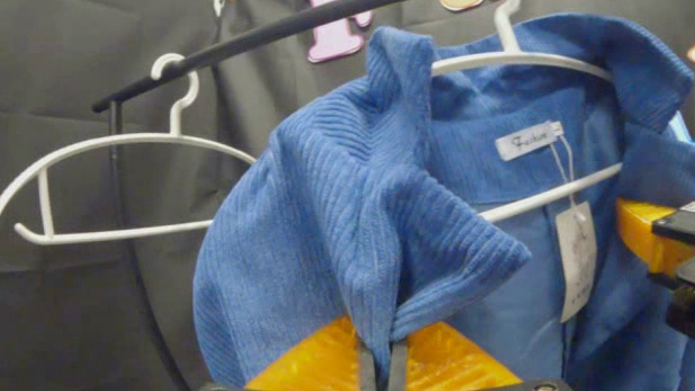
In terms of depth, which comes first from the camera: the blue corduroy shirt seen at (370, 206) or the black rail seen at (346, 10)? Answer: I'd say the blue corduroy shirt.
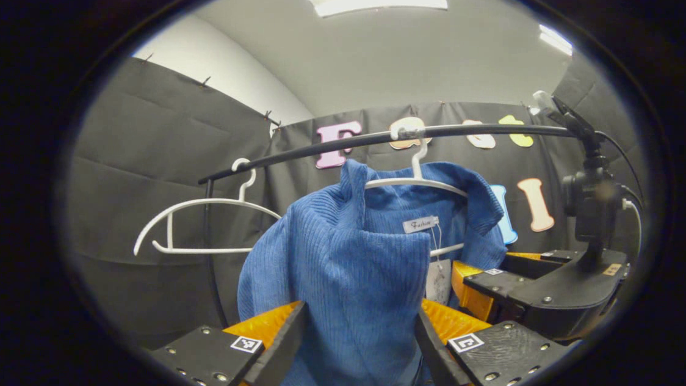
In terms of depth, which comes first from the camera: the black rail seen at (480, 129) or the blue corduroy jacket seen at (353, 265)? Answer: I'd say the blue corduroy jacket.
